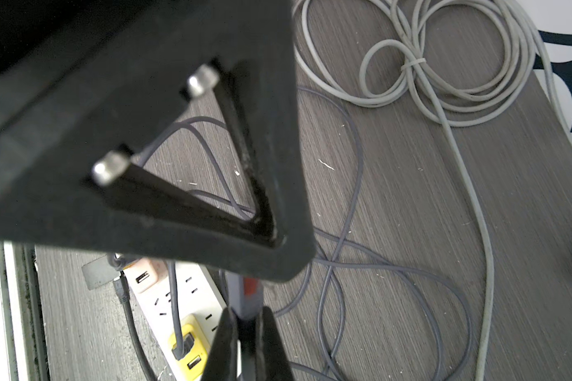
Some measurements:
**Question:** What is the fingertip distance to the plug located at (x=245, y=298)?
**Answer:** Something like 1.9 centimeters.

